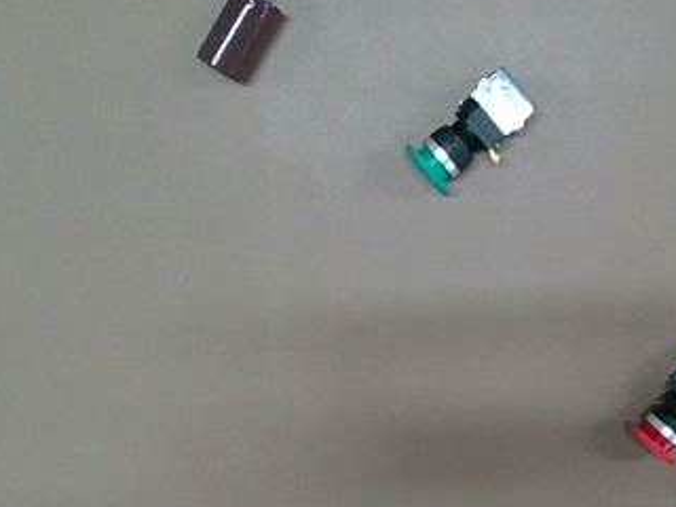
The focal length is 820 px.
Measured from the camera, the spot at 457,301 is 0.529m away.
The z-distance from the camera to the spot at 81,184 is 0.561m.
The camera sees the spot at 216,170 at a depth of 0.545m.
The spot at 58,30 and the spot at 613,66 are 0.349m apart.
